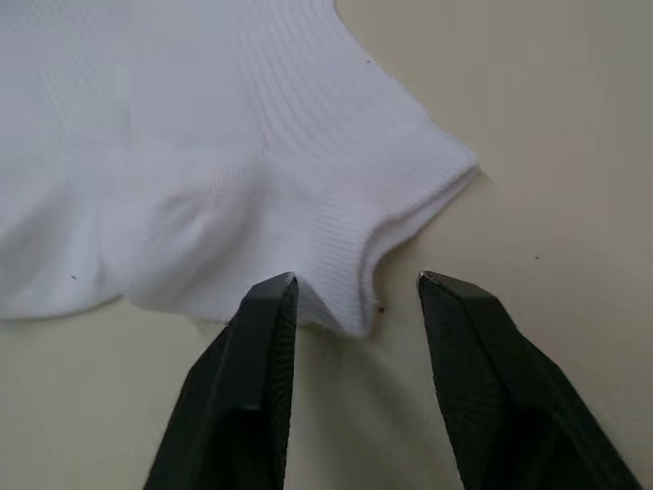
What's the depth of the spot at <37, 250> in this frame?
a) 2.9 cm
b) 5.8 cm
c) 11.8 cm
c

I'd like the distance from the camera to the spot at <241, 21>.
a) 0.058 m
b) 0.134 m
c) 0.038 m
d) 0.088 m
b

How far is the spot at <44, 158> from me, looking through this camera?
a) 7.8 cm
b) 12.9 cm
b

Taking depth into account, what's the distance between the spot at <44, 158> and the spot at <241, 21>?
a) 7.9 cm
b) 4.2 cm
a

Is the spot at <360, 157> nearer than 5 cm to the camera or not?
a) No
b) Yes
a

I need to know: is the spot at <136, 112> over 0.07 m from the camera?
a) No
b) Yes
b

